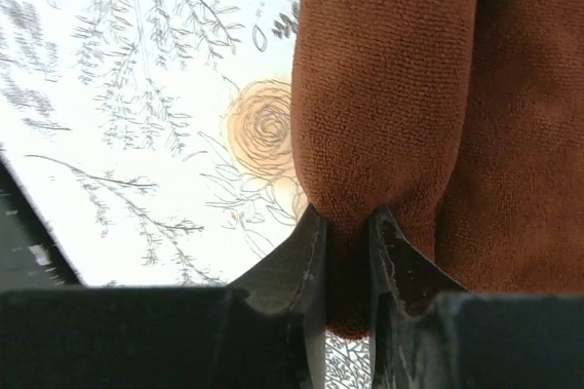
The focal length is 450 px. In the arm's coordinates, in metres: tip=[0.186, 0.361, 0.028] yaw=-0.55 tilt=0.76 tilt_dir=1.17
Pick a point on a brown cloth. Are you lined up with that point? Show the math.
Brown cloth: pixel (539, 83)
Going straight down, the gripper lands at: (359, 193)
Offset right in the picture ≈ 0.062 m
Offset up in the picture ≈ 0.042 m
Picture right, in the arm's axes = (cos(yaw), sin(yaw)) = (cos(-0.55), sin(-0.55)) = (0.853, -0.523)
Picture up, in the arm's axes = (-sin(yaw), cos(yaw)) = (0.523, 0.853)
Move = offset right * picture right + offset up * picture up = 0.062 * (0.853, -0.523) + 0.042 * (0.523, 0.853) = (0.075, 0.003) m
Target = tip + move = (0.186, 0.361) + (0.075, 0.003) = (0.261, 0.364) m
Length of the move = sqrt(0.075^2 + 0.003^2) = 0.075 m
Lined up (within 0.02 m)? 0.075 >= 0.02, so no
